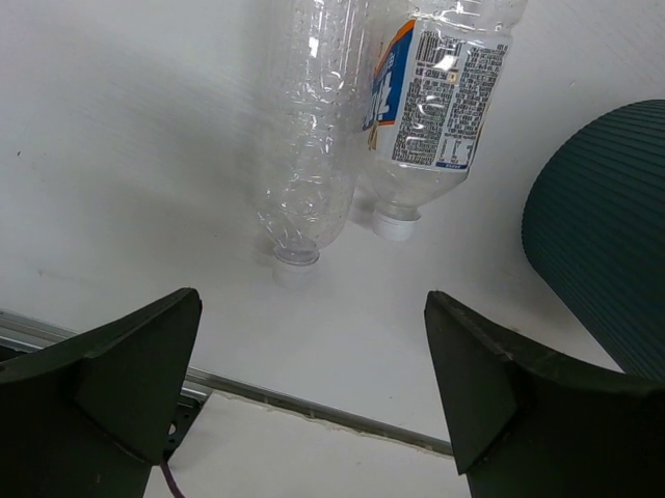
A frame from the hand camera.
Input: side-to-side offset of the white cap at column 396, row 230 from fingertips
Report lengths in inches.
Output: 2.1 inches to the right, more or less.
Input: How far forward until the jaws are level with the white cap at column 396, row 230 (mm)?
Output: Still 102 millimeters.
